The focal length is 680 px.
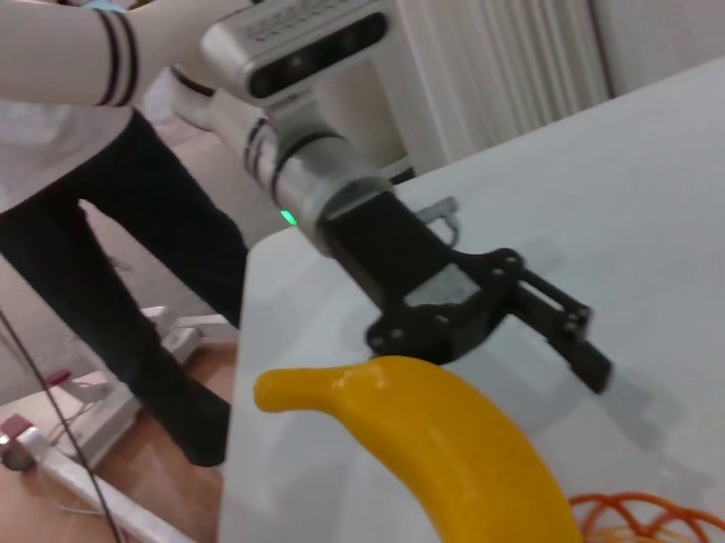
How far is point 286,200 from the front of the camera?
0.399 meters

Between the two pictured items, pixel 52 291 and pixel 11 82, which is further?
pixel 52 291

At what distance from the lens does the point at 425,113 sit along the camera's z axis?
2.082 metres

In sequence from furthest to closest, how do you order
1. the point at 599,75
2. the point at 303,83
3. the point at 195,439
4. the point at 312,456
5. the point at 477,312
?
the point at 599,75 > the point at 195,439 > the point at 312,456 > the point at 303,83 > the point at 477,312

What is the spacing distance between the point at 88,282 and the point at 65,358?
1.211 m

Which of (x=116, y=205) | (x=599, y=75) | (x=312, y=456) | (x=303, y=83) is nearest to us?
(x=303, y=83)

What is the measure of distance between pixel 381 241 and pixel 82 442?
1751 millimetres

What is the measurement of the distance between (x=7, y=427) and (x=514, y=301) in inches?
83.32

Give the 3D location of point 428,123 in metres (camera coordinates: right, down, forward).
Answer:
(0.180, -0.455, 2.093)

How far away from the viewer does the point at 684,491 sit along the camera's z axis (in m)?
0.317

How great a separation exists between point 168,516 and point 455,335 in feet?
4.853

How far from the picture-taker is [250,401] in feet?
1.655

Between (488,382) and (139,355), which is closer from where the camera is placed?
(488,382)

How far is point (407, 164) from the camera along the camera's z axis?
216.6 cm

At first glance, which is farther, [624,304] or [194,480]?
[194,480]

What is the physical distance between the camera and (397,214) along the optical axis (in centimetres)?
36.9

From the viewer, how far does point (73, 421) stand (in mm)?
1967

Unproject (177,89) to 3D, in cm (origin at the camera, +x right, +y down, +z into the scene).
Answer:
(-13.4, -12.8, 48.1)

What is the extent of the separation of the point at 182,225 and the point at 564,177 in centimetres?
83.3

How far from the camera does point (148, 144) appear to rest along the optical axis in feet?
3.898

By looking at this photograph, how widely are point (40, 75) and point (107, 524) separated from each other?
61.01 inches

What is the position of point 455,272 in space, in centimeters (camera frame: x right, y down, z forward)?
(4.2, 0.0, 33.3)

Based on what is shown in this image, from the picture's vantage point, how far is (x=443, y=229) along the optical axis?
1.977ft
